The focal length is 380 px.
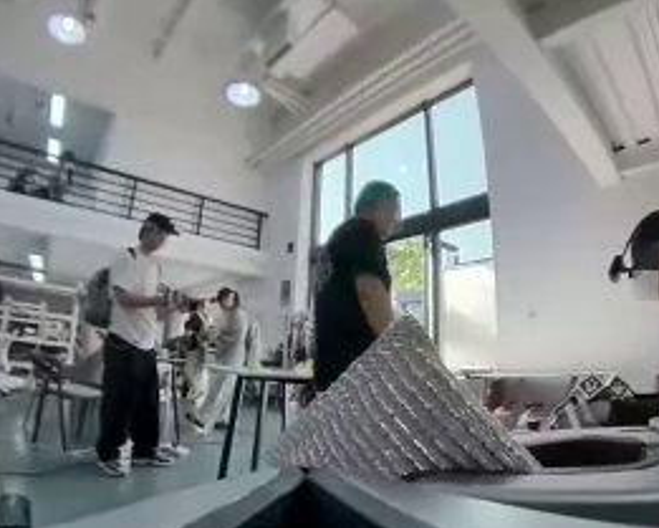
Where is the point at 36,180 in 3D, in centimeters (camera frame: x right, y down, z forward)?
(-447.0, -129.6, 484.9)

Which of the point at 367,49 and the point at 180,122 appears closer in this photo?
the point at 367,49

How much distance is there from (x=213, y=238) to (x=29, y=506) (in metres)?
6.415

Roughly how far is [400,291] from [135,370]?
3.367 meters

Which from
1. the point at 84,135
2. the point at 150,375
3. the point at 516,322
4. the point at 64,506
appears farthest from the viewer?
the point at 84,135

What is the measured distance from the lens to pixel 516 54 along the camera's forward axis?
5.565 feet

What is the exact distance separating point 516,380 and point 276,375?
86.46 inches

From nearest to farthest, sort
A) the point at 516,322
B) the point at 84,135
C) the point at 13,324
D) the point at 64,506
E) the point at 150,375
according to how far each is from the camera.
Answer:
the point at 64,506 → the point at 150,375 → the point at 516,322 → the point at 13,324 → the point at 84,135

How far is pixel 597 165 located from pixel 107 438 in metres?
4.034

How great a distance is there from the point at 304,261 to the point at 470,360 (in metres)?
3.132

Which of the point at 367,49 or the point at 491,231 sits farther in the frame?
the point at 367,49

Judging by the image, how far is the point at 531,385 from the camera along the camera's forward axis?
287.6 centimetres

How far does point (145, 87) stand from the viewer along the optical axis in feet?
19.023

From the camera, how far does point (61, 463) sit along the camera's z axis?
193.0 centimetres

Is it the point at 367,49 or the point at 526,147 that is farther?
the point at 367,49

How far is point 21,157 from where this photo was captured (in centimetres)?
457.6

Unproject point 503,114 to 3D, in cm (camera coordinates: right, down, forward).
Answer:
(190.7, -162.2, 382.8)

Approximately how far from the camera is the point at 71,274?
5.106 metres

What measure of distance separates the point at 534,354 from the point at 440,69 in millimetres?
3670

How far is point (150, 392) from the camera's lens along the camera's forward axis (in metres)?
2.377

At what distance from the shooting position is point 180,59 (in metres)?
5.899

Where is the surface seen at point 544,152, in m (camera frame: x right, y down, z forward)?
(2.112, -1.089, 3.419)

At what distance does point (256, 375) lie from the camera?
6.030 feet
